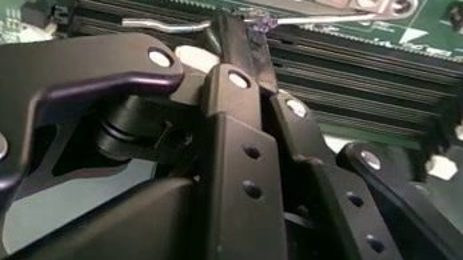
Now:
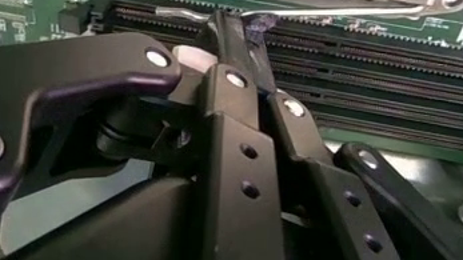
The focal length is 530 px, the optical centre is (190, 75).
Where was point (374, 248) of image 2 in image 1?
on the gripper
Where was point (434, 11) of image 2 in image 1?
[383, 17]
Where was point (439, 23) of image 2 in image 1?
[386, 26]
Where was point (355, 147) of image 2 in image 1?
on the gripper
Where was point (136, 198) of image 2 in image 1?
on the gripper
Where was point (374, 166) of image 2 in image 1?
on the gripper
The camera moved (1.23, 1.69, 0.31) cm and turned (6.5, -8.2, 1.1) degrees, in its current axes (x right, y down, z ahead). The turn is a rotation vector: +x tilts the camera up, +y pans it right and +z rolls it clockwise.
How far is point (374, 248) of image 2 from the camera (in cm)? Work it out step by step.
Match in image 1: it moves with the camera, so can't triangulate
Estimated depth ≈ 8.6 cm
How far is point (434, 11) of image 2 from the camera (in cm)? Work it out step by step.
Match in image 1: (383, 17)
Lens distortion: small
With the camera's turn undone = (383, 17) rotated by (-6.5, 8.2, -1.1) degrees = (472, 71)
Parallax in y = 71 - 11 = 60 px
Pixels from centre = 71 - 75 = -4 px
Depth = (focal length * move down - pixels from centre * move ahead) / parallax = (530 * 1.69 - (-4) * 0.31) / 60 = (895.7 - (-1.24)) / 60 = 896.94 / 60 = 14.9 cm
